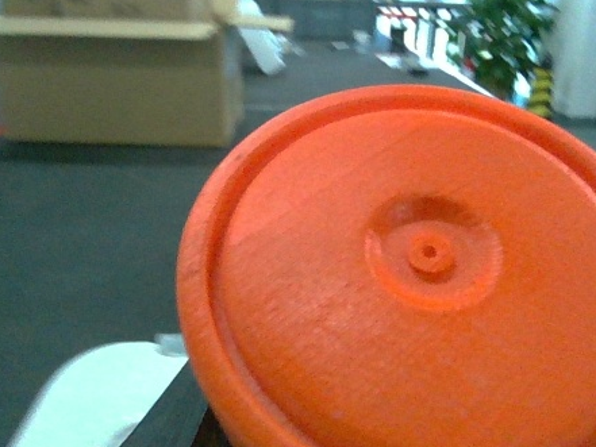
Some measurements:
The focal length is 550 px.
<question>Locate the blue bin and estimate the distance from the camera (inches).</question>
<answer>not visible</answer>
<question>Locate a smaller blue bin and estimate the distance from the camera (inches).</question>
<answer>smaller blue bin not visible</answer>
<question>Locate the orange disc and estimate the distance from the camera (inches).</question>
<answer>(438,305), 2.4 inches</answer>
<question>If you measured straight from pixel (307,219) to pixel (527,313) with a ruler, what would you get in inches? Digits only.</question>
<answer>1.1</answer>
